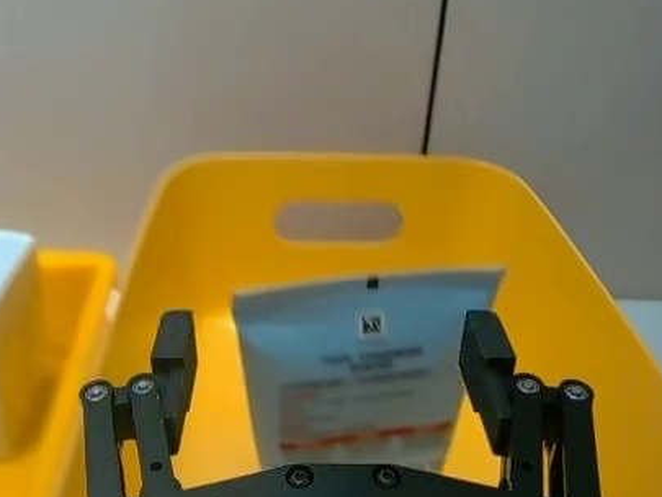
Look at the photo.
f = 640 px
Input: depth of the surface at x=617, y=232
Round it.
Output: 17 in
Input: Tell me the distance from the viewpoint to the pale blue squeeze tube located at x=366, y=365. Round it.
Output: 7 in
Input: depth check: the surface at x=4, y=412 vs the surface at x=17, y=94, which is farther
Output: the surface at x=17, y=94
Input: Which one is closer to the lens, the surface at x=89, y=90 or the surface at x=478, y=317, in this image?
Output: the surface at x=478, y=317
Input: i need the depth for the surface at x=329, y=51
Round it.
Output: 14 in
